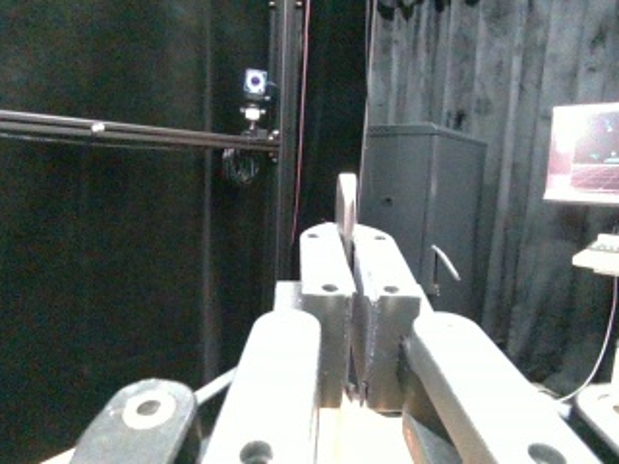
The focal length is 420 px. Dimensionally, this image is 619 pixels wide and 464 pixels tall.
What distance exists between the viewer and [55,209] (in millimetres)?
1084

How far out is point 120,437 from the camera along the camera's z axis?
0.161ft

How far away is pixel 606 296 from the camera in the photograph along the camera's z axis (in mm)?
1670

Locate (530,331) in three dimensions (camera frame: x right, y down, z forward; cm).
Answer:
(98.6, 44.4, 186.9)

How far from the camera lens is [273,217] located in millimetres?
1562

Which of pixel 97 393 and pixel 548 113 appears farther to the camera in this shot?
pixel 548 113

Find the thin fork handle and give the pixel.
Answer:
(345, 205)

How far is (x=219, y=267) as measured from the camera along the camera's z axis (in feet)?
4.953

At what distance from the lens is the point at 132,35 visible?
1189 mm

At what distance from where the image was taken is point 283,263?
1585 mm

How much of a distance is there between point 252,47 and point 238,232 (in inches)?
26.73

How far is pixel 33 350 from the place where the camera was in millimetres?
1081

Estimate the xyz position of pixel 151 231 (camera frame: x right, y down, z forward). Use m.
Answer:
(-0.487, -0.003, 1.296)

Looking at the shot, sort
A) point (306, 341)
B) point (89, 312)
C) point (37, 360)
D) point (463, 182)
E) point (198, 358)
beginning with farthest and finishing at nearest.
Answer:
point (463, 182) > point (198, 358) > point (89, 312) > point (37, 360) > point (306, 341)

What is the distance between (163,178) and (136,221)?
0.513 feet

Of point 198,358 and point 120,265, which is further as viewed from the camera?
point 198,358

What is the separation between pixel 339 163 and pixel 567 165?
33.62 inches
